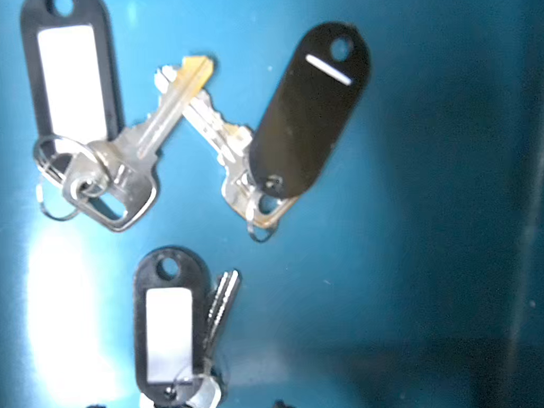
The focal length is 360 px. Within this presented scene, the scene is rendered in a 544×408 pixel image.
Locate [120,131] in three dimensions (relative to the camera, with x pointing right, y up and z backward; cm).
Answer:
(-4.3, 1.9, -9.5)

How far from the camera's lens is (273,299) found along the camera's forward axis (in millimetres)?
121

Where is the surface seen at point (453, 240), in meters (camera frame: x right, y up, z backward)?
(0.057, -0.012, -0.136)

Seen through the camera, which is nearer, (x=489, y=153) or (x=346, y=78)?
(x=346, y=78)

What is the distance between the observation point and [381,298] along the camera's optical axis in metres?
0.132

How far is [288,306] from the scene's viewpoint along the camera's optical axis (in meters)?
0.123

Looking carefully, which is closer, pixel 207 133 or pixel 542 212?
pixel 207 133

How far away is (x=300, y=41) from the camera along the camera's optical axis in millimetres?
108

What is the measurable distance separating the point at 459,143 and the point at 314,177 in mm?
49

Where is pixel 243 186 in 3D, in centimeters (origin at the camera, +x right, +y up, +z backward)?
(-1.0, 0.5, -10.9)

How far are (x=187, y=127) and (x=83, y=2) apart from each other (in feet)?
0.135

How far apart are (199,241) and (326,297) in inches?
1.84

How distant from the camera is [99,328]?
0.343 ft

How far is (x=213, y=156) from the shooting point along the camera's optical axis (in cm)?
10.7

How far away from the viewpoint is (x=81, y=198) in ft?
0.302

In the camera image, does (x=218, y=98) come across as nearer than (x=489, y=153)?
Yes

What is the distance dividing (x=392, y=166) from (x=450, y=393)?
82mm

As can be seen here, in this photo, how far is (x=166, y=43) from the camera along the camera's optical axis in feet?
0.321

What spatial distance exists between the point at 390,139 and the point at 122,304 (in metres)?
0.097

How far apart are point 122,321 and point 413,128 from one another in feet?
0.354

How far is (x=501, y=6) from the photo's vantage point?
0.127 m
